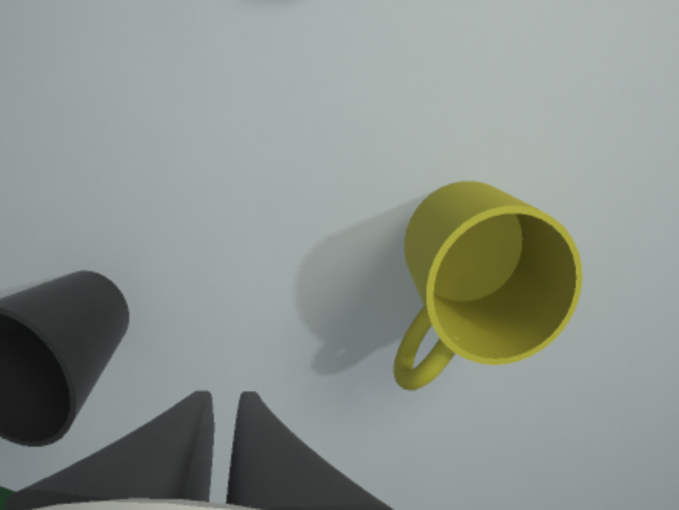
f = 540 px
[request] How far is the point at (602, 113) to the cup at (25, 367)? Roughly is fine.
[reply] 0.35 m
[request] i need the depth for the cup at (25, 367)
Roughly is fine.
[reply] 0.26 m
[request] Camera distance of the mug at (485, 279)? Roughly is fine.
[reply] 0.29 m
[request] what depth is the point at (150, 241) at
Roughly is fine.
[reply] 0.29 m
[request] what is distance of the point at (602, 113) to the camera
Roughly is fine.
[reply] 0.27 m
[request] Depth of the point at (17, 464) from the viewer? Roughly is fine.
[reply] 0.34 m
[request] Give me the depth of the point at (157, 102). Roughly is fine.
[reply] 0.27 m
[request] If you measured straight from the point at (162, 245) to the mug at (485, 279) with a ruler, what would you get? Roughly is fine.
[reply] 0.18 m
